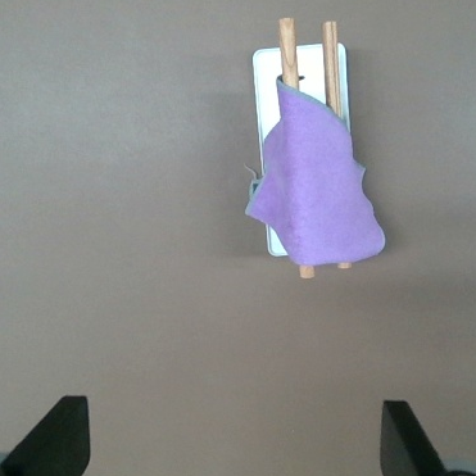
Input: Where in the image do you see any rods, and how far from the camera (in cm)?
Output: column 289, row 45, 44.4 cm
Input: Going 60 cm along the direction the fingers point: short of the towel at pixel column 314, row 184 still?
Output: no
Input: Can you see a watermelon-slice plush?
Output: no
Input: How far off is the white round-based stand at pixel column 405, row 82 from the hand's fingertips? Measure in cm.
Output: not in view
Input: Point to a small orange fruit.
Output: no small orange fruit visible
